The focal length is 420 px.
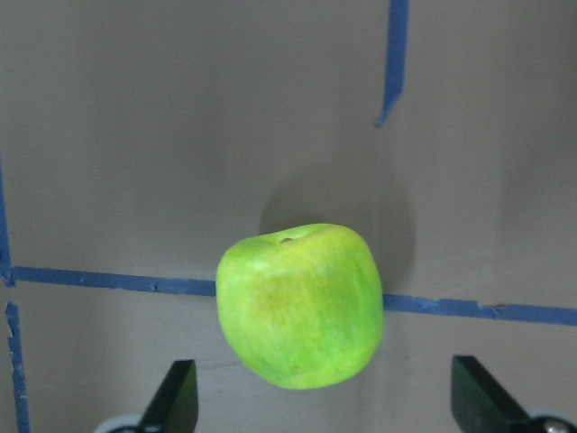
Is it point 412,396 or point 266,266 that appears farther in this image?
point 412,396

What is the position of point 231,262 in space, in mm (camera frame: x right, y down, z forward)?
(-29, 23, 206)

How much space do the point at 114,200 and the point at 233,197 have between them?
0.075 meters

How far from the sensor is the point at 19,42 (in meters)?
0.249

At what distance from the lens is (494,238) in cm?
22.7

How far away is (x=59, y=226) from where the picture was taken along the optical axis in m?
0.266

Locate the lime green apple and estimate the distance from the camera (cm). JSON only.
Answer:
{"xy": [298, 305], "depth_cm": 18.7}

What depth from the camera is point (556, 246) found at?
223 mm

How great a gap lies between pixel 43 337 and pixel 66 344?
0.056 feet

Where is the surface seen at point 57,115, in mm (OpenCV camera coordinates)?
(-141, -61, 253)

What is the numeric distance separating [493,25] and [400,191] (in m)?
0.094

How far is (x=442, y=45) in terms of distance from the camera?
0.215 metres

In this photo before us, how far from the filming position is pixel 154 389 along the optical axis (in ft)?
0.904

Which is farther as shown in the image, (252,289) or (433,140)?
(433,140)

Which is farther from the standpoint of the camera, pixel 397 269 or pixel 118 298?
pixel 118 298

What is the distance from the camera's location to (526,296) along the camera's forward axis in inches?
9.03

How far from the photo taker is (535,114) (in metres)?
0.214

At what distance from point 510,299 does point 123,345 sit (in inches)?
9.36
